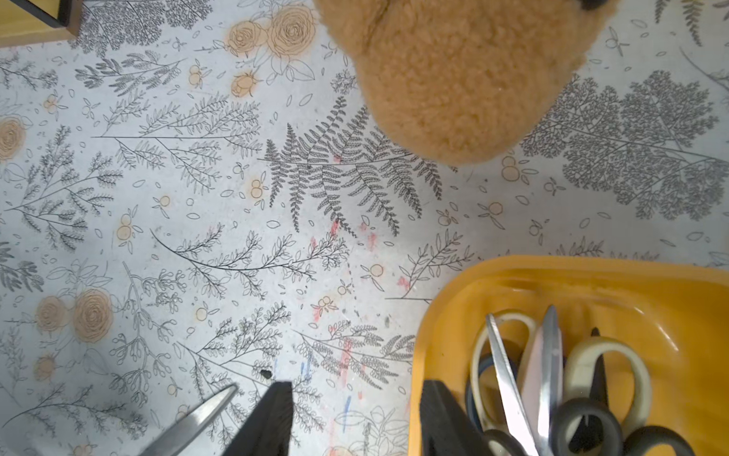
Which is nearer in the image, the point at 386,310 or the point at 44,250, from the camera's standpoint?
the point at 386,310

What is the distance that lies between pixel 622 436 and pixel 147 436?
0.296 m

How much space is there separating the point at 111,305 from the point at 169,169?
110mm

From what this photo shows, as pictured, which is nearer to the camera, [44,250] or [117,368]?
[117,368]

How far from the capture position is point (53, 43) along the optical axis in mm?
285

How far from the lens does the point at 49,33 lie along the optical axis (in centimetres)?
27.8

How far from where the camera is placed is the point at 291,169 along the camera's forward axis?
9.36 inches

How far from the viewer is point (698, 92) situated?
0.666ft

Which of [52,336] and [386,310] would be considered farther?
[52,336]

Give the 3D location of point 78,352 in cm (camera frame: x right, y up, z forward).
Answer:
(-22.7, -9.2, 24.8)

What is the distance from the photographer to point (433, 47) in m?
0.140

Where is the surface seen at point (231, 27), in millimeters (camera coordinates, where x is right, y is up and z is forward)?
(-112, 156, 257)

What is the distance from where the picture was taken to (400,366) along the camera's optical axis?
0.214m

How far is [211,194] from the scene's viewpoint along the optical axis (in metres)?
0.245

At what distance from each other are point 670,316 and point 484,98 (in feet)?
0.523

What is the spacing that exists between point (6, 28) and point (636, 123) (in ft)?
1.742

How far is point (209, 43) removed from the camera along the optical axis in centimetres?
25.9

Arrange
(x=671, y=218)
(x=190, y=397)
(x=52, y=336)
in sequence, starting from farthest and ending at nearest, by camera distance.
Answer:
(x=52, y=336) → (x=190, y=397) → (x=671, y=218)

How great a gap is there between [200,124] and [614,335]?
31.8 cm

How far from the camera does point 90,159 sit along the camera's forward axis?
265 mm

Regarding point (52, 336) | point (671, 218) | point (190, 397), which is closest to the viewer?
point (671, 218)

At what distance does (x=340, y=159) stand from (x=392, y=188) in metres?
0.043

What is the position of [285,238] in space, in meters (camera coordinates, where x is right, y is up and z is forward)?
(-0.058, -0.007, 0.233)
